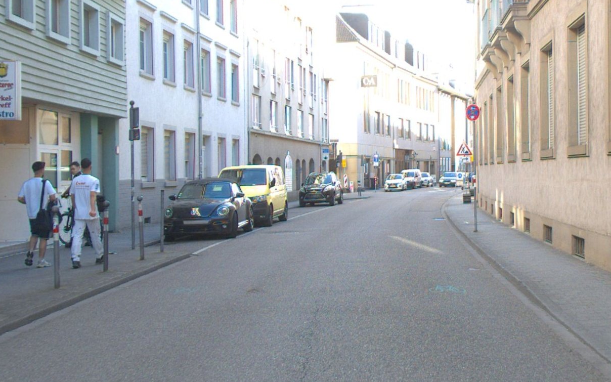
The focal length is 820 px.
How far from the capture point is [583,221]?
1348 centimetres

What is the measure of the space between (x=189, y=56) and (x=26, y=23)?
1399cm

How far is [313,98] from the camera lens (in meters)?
53.9

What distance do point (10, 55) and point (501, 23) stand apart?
38.7 feet

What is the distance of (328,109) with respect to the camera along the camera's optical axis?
2326 inches

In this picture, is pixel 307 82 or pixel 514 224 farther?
pixel 307 82

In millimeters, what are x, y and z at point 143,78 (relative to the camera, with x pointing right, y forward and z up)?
(-4832, 25011, 3221)

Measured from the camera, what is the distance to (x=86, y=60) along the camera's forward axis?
780 inches

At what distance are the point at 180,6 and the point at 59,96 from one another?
11482 mm

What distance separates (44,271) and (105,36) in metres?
9.16

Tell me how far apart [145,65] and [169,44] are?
2.41 metres

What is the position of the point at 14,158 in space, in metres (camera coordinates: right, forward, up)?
(-6.18, 18.11, 0.66)

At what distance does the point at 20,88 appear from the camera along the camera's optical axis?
589 inches

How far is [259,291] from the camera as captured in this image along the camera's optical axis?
35.7ft

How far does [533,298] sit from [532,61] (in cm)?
936

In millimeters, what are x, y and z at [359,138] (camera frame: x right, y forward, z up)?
(4730, 71335, 4408)

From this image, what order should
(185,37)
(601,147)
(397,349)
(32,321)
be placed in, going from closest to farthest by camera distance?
(397,349) < (32,321) < (601,147) < (185,37)

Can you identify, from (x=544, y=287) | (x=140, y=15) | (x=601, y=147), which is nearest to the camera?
(x=544, y=287)

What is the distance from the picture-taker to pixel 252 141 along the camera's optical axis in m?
39.1

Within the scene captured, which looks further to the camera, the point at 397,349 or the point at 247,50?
the point at 247,50

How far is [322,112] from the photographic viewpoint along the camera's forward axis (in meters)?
57.2

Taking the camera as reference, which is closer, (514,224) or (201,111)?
(514,224)

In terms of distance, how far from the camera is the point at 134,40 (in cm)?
2426
